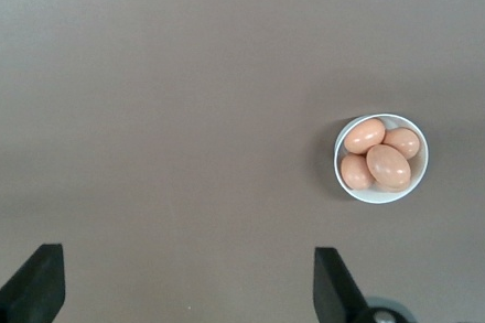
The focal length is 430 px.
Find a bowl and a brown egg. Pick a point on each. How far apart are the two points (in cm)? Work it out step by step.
Bowl: pixel (374, 195), depth ≈ 54.4 cm
Brown egg: pixel (366, 135), depth ≈ 53.4 cm
Difference in the image plane ≈ 8.0 cm
Depth difference = 54.4 − 53.4 = 1.0 cm
Straight-line distance = √(difference in the image plane² + depth difference²) = √(8.0² + 1.0²) = 8.1 cm
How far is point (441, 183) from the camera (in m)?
0.59
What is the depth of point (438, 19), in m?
0.54
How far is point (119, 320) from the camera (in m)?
0.64
